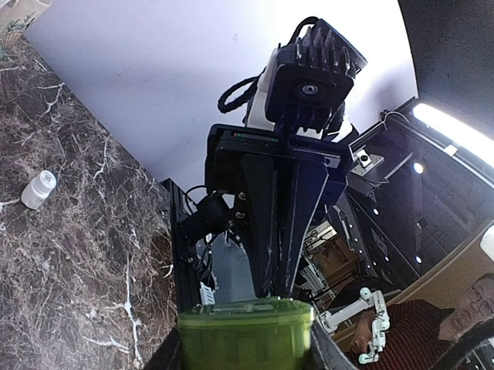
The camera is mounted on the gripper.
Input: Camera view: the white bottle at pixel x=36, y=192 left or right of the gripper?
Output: left
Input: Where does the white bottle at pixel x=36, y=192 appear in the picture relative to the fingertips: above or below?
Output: above
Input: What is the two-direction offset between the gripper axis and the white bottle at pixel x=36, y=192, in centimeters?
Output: left: 24.5, then down: 2.1
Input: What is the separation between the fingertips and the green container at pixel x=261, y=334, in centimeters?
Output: 3.1
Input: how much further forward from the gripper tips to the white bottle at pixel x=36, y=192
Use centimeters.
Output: 16.1
